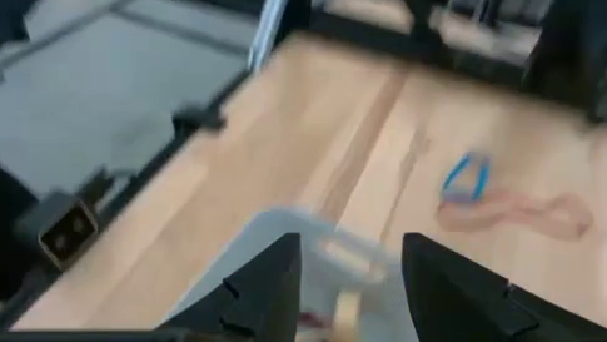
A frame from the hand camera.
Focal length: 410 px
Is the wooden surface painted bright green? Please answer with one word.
No

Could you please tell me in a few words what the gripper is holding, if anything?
Nothing; it's empty.

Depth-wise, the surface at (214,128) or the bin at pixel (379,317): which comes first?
The bin at pixel (379,317).

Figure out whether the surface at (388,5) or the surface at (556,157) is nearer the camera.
The surface at (556,157).

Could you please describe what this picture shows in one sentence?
A blurry view from above shows a black two-fingered gripper over a pale plastic bin with a few items in it, on a light wooden surface with a blue item and a pinkish strip lying nearby.

